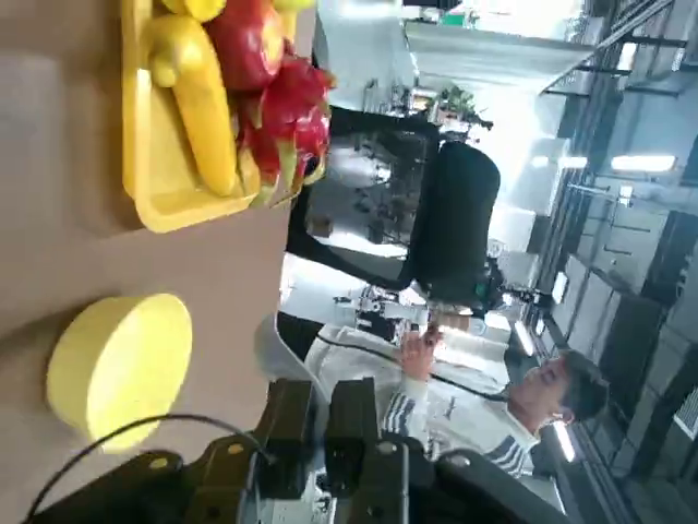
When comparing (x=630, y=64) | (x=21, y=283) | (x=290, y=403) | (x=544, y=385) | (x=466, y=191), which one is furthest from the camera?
(x=630, y=64)

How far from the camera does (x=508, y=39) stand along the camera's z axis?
529.1 cm

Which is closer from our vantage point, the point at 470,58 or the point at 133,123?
the point at 133,123

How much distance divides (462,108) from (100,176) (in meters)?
6.36

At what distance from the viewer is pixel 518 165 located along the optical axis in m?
6.03

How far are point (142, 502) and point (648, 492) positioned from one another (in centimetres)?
537.4

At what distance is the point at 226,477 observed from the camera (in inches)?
3.57

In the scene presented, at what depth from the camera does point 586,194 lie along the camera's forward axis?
5.94 metres

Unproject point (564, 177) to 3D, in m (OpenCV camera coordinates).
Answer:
(3.003, -1.263, 5.942)

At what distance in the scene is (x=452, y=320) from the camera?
7.631 feet

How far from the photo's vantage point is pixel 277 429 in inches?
4.43

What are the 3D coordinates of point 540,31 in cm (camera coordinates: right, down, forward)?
(242.1, -303.1, 538.4)

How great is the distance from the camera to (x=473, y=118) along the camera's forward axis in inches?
235.59

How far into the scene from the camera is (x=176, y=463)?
0.316 ft

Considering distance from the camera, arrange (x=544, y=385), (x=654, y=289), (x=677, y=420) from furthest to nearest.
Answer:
(x=654, y=289)
(x=677, y=420)
(x=544, y=385)

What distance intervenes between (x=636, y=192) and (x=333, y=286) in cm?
477.0

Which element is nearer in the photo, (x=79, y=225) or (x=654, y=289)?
(x=79, y=225)

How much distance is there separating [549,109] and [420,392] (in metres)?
5.88

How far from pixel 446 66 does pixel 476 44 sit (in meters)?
0.52

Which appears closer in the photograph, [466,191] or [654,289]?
[466,191]

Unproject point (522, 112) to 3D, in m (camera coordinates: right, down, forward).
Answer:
(2.403, -2.163, 5.911)

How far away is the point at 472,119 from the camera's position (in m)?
5.99

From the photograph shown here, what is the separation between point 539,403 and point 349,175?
895 mm
